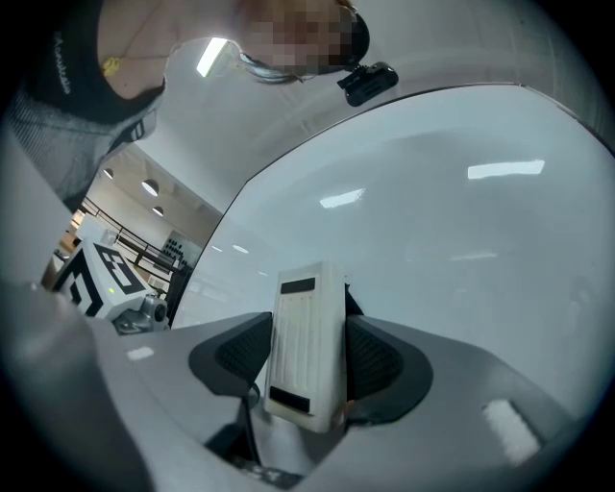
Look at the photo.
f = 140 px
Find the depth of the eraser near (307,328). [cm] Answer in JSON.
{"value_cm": 8.4}
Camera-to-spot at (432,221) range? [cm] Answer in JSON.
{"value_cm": 11.6}
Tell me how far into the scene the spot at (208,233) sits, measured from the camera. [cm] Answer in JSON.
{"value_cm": 642.1}
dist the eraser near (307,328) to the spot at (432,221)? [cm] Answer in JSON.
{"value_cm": 14.7}
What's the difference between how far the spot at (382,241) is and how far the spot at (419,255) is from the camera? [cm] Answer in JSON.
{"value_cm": 2.8}
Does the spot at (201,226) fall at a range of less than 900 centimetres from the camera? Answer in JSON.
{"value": true}
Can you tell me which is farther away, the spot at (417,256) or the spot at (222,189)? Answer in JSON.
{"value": "spot at (222,189)"}
